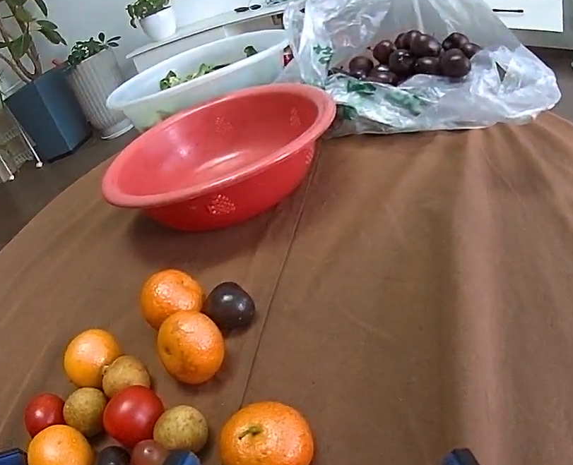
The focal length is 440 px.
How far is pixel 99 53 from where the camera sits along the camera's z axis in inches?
80.77

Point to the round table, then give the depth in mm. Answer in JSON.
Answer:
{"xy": [529, 313], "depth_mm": 197}

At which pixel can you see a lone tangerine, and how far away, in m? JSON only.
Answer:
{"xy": [266, 445], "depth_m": 0.151}

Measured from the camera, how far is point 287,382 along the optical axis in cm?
20.5

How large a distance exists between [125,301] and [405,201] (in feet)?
0.691

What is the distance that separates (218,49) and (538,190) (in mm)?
478

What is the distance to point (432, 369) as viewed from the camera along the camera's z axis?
0.609 feet

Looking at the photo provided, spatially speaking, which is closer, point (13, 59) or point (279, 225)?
point (279, 225)

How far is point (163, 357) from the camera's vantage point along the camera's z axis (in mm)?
210

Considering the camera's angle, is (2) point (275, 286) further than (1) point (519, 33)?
No

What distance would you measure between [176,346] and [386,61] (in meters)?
0.371

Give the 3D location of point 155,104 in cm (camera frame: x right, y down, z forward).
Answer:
(-13.6, -14.0, 43.0)

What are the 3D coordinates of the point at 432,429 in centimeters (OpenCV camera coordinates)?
(6.2, 8.1, 16.1)

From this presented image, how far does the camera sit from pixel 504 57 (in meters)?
0.300

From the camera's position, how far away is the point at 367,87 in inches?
14.05

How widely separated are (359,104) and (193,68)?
0.331m

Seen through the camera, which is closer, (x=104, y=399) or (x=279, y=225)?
(x=104, y=399)

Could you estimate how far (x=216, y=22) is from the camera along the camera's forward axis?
1.974 metres

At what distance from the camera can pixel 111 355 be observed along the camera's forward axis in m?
0.225
